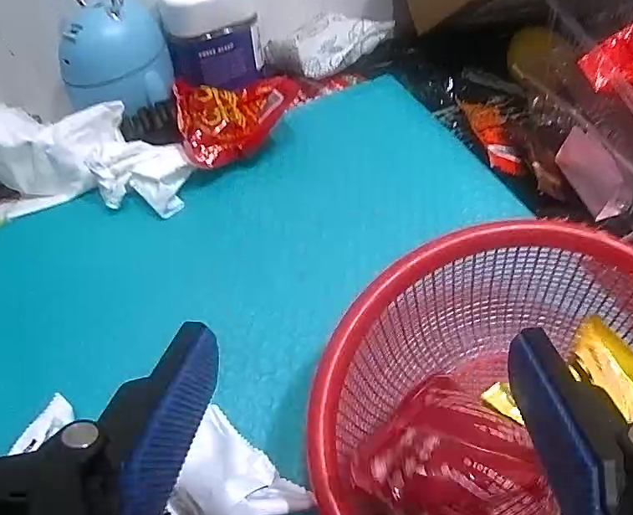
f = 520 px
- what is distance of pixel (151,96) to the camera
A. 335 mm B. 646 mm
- A
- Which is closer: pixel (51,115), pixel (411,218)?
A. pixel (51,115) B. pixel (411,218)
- B
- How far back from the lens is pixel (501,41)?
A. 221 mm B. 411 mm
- B
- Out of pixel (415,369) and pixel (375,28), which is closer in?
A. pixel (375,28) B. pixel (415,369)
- B
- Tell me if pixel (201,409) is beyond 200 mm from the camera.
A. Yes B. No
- B
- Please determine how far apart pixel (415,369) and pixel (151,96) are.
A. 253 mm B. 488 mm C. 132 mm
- A
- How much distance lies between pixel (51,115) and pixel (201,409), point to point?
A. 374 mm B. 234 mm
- A
